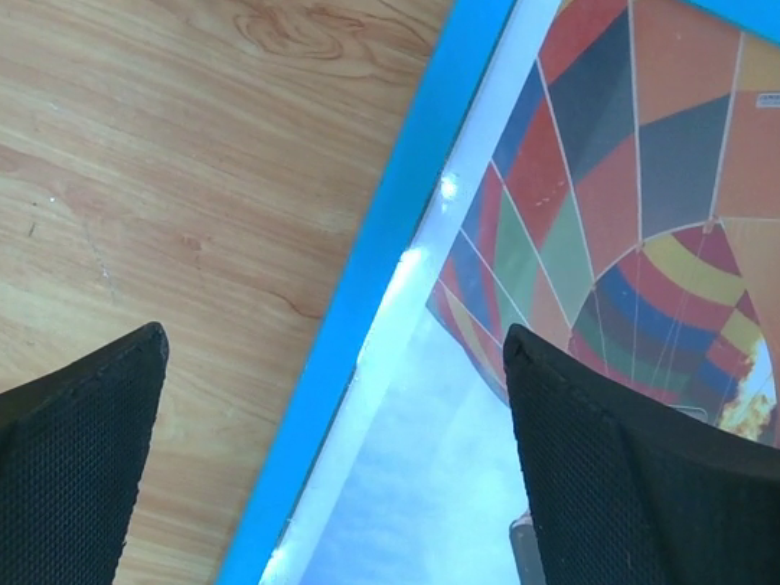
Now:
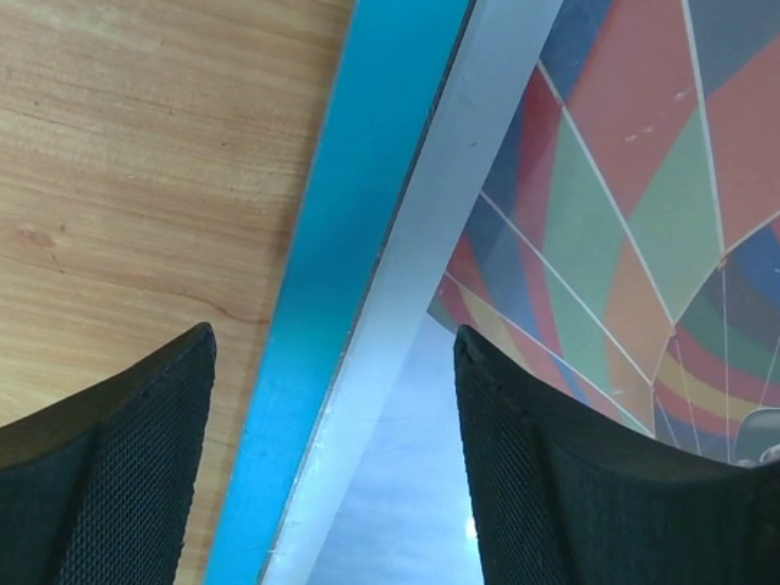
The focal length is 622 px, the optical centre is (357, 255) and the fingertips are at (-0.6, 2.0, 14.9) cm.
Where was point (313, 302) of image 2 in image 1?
[351, 302]
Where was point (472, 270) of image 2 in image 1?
[452, 283]
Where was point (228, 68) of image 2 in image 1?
[330, 153]
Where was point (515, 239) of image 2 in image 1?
[479, 261]
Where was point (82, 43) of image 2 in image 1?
[255, 131]
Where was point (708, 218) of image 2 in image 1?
[583, 257]
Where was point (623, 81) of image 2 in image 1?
[533, 178]
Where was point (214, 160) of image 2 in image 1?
[310, 204]
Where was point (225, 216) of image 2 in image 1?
[310, 240]
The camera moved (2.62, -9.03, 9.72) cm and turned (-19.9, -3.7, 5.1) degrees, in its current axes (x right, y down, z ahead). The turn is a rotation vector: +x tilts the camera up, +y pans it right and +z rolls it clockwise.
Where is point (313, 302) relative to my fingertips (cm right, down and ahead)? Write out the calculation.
Match in image 1: (351, 302)
Lens distortion: small
Corrected for the turn = (351, 302) rotated by (19.9, 3.7, -5.1) degrees = (386, 80)
Disparity in y = 80 - 302 = -222 px
Pixels from centre = 80 - 255 = -175 px
Depth = (focal length · move down - pixels from centre · move ahead) / disparity = (622 · (-9.03) - (-175) · 9.72) / (-222) = (-5616.66 - (-1701)) / (-222) = -3915.66 / (-222) = 17.6 cm
Right of the camera = (x - centre x) · depth / focal length = (313 - 357) · 17.6 / 622 = -1.2 cm
Down from the camera = (y - centre y) · depth / focal length = (302 - 255) · 17.6 / 622 = 1.3 cm
From the fingertips = (right, down, depth) - fingertips = (-1.2, 1.3, 17.6) - (-0.6, 2.0, 14.9) = (-0.6, -0.7, 2.7) cm
Would closing now pinch that exact spot? no
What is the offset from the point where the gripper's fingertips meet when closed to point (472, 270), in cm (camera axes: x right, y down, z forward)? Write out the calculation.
Match in image 1: (452, 283)
Lens distortion: small
Corrected for the turn = (452, 283) rotated by (19.9, 3.7, -5.1) degrees = (492, 49)
Disparity in y = 49 - 270 = -221 px
Pixels from centre = 49 - 255 = -206 px
Depth = (focal length · move down - pixels from centre · move ahead) / disparity = (622 · (-9.03) - (-206) · 9.72) / (-221) = (-5616.66 - (-2002.32)) / (-221) = -3614.34 / (-221) = 16.4 cm
Right of the camera = (x - centre x) · depth / focal length = (472 - 357) · 16.4 / 622 = 3.0 cm
Down from the camera = (y - centre y) · depth / focal length = (270 - 255) · 16.4 / 622 = 0.4 cm
From the fingertips = (right, down, depth) - fingertips = (3.0, 0.4, 16.4) - (-0.6, 2.0, 14.9) = (3.6, -1.6, 1.5) cm
Would closing now pinch that exact spot? no
